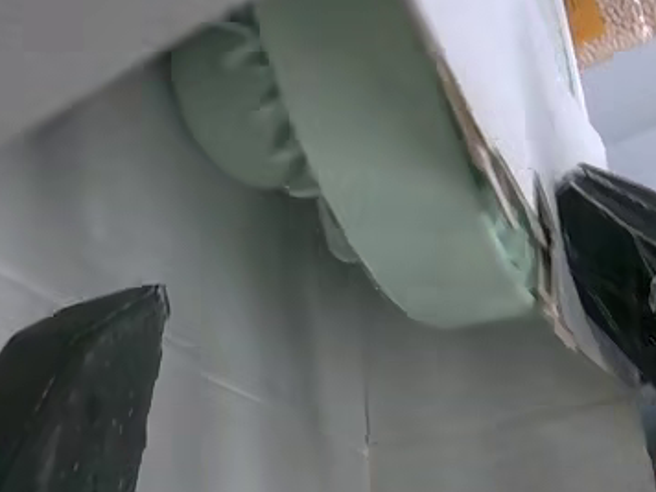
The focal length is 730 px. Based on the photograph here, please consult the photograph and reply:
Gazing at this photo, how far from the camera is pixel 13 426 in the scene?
0.065 meters

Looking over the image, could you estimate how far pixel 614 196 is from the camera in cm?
13.5

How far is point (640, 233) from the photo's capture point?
0.417ft

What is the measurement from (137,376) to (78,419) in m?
0.018

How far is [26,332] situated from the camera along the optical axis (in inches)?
3.28

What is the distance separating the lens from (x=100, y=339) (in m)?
0.078

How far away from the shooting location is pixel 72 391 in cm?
7.0

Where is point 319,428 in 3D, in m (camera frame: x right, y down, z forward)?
(-0.002, 0.047, 0.185)

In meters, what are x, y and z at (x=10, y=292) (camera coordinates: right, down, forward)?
(-0.049, 0.007, 0.116)

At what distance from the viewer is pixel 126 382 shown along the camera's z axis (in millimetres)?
85

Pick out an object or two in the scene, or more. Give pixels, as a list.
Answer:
- pale green fan (395, 187)

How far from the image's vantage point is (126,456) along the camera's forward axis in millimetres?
85
